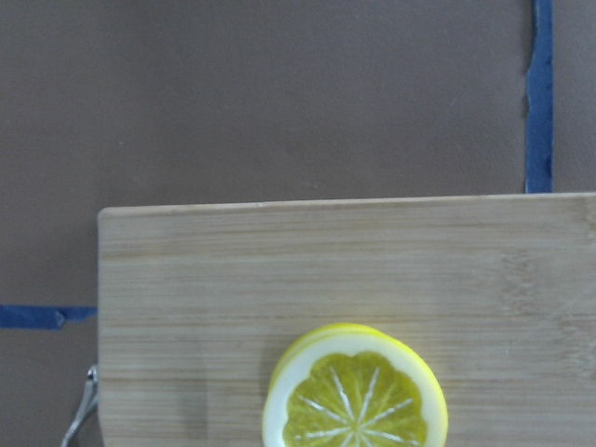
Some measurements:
| which nearer point (74, 251) or point (364, 386) | point (364, 386) |
| distance camera to point (11, 259) | 18.7 centimeters |
| point (61, 425) depth (from camera) | 18.2 centimeters |
| point (214, 260) distance from lens | 16.1 centimeters |
| point (361, 354) depth (from camera) | 13.8 centimeters |
| distance between point (361, 354) and point (74, 251) | 12.9 centimeters |
| depth at point (475, 390) | 15.1 centimeters |
| 3D distance between point (214, 260) and point (11, 259) | 9.8 centimeters |
